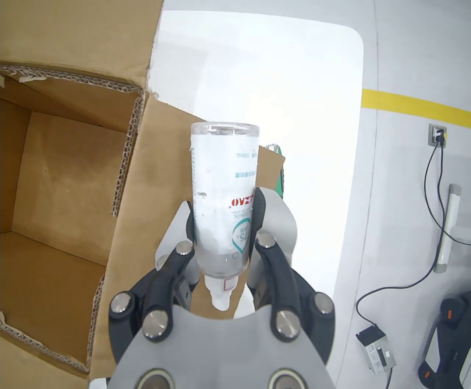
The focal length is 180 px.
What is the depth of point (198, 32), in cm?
25.8
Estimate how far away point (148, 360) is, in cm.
5.0
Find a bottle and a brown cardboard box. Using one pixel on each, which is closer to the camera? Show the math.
Bottle: at (225, 150), depth ≈ 9.1 cm
Brown cardboard box: at (46, 186), depth ≈ 27.6 cm
Compare the depths: 9.1 < 27.6
Closer: bottle
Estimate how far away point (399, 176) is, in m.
0.841
